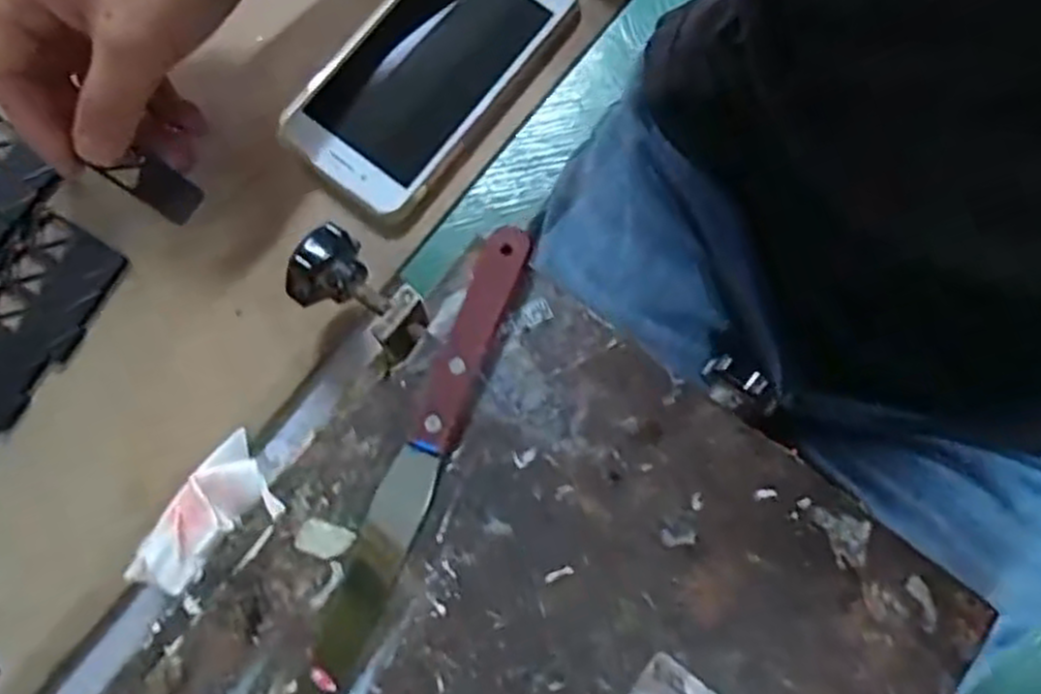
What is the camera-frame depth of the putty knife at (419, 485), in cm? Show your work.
Edges: (521, 228), (320, 689)
Real span parallel to the image plane ≈ 19.1 cm
Apparent span = √((521 - 320)² + (689 - 228)²) = 503 px
Focal length ≈ 770 px
Depth = focal length · real span / apparent span = 770 · 19.1 / 503 = 29.2 cm
